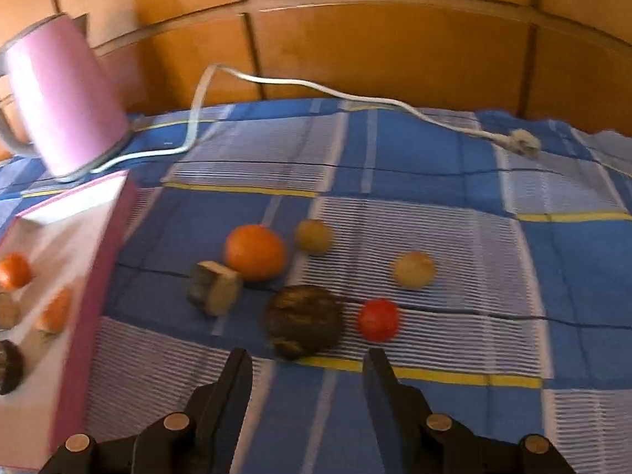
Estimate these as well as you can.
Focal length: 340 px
Q1. How broad is the dark round fruit located at (x=304, y=320)? Tell me briefly.
A1. Best guess: 4.7 cm.

Q2. Estimate the true distance between the tray located at (x=93, y=301) and the small red fruit located at (x=379, y=320). Tell me briefly.
A2. Best guess: 20.1 cm.

Q3. Is the dark round fruit located at (x=304, y=320) nearer to the camera than the tray located at (x=93, y=301), or the other way round? Tell me briefly.
A3. The dark round fruit is nearer.

Q4. The blue checked cloth located at (x=591, y=301) is how far from the camera? Tell me briefly.
A4. 19.0 cm.

